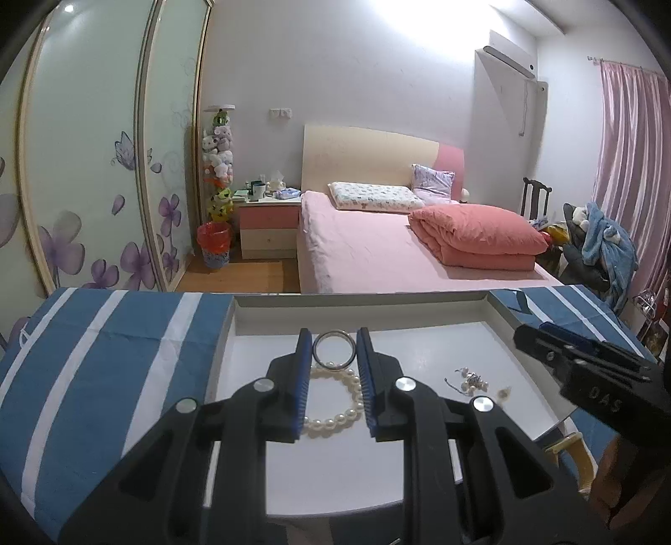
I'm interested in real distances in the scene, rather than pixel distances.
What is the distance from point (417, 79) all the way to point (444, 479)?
249.9cm

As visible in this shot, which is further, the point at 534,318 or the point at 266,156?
the point at 266,156

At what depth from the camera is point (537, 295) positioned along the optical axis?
0.38 m

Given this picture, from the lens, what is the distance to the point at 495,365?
0.762 feet

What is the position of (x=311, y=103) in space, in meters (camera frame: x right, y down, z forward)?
(-0.182, -1.344, 1.720)

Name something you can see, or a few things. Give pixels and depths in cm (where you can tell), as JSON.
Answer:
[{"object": "pink bed", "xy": [378, 247], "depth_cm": 124.0}, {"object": "red bin", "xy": [215, 247], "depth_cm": 168.3}, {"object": "pearl drop", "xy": [474, 380], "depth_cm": 21.1}, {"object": "pearl bracelet", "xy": [339, 419]}, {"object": "silver bangle", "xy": [334, 351]}, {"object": "white shallow box", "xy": [499, 310], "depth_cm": 28.6}]

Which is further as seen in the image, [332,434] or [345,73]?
[345,73]

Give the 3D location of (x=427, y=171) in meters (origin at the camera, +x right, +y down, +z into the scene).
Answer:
(0.786, -0.862, 1.967)

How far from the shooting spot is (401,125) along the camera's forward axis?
6.235 feet

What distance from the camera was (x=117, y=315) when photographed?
24.0 cm

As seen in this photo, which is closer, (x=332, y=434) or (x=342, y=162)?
(x=332, y=434)

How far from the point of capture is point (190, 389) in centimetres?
18.4

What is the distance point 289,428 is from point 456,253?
121.1cm

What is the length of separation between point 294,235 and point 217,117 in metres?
1.10

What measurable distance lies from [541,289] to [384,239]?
3.204ft

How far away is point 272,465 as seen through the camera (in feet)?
0.46

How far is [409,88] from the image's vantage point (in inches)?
68.25

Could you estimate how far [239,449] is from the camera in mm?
46
